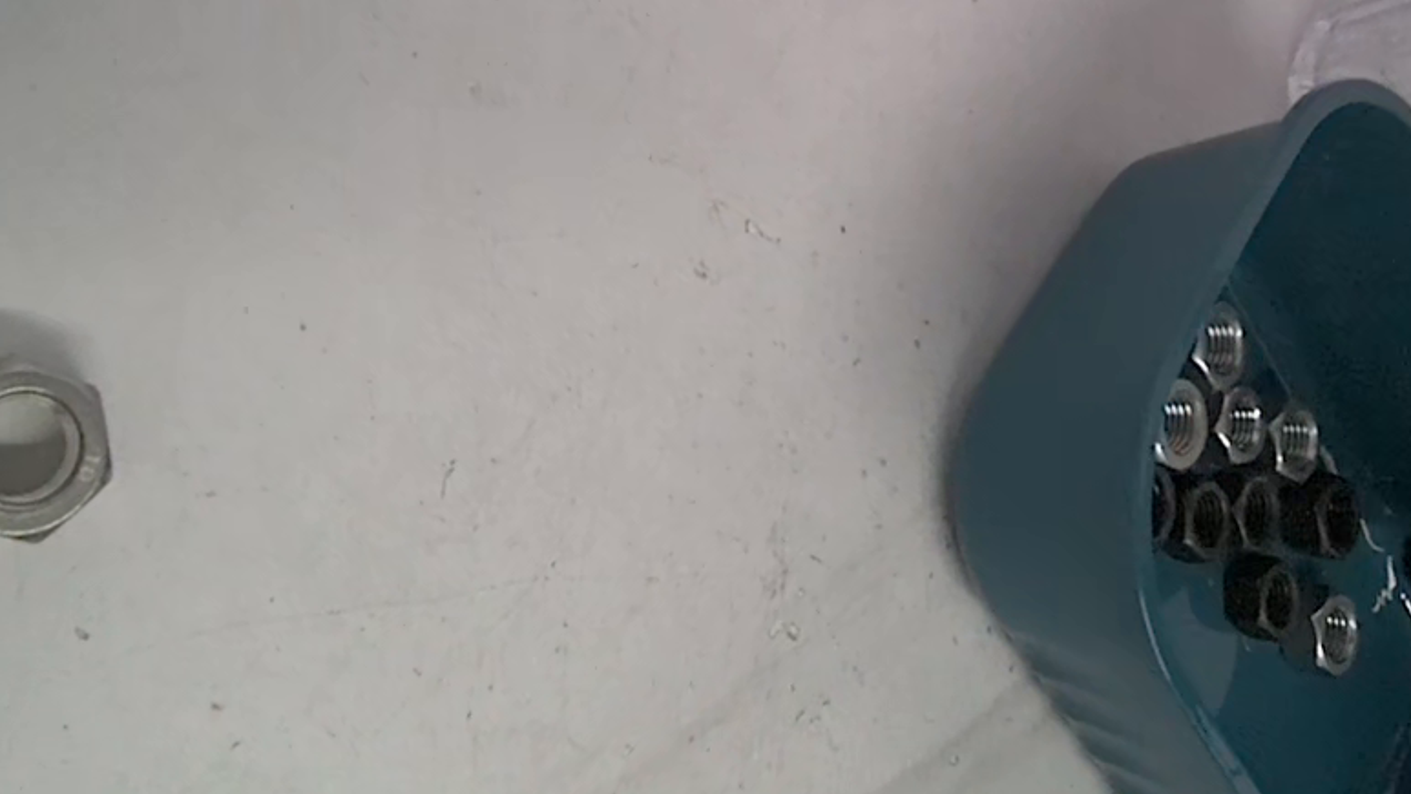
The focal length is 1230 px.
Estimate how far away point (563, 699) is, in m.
0.25
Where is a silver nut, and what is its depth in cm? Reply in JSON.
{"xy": [13, 493], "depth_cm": 18.9}
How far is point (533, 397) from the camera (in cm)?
24.4
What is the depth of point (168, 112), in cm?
20.9
